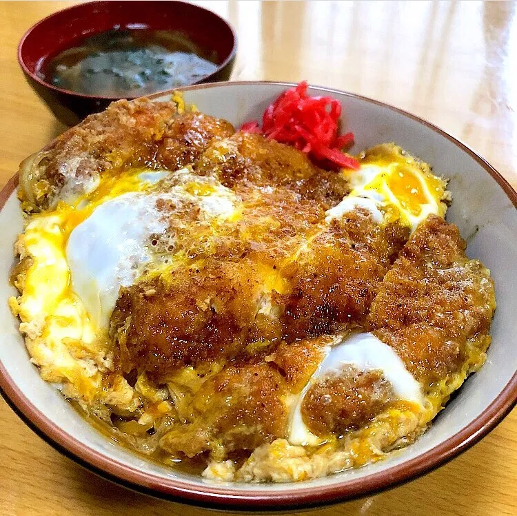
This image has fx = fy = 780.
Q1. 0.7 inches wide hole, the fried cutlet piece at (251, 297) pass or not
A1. no

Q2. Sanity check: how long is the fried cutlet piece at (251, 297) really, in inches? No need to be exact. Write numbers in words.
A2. four inches

